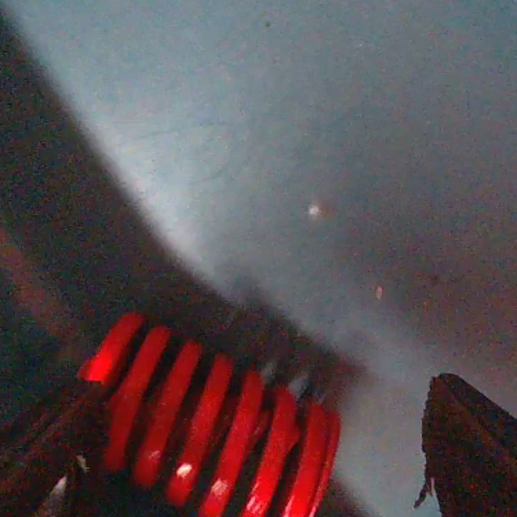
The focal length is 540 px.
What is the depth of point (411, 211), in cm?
11.8
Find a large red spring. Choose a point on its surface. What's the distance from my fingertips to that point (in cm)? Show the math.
Where the fingertips would meet: pixel (266, 401), depth ≈ 9.6 cm
Large red spring: pixel (240, 452), depth ≈ 9.8 cm
Forward = object depth − fingertip depth = 9.8 − 9.6 = 0.2 cm
Right of the fingertips ≈ -0.5 cm
Down from the fingertips ≈ 1.0 cm
Straight-line distance = √(forward² + right² + down²) = √(0.2² + (-0.5)² + 1.0²) = 1.1 cm
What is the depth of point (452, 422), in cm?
8.2
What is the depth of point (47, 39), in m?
0.121
